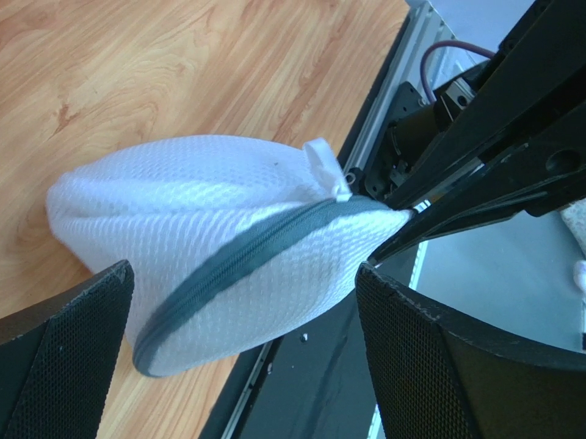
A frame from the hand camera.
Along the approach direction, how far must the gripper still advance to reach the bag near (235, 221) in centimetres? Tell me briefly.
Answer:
Estimated 1.4 centimetres.
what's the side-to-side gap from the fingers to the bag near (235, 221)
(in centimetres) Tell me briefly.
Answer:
Estimate: 0.3 centimetres to the left.
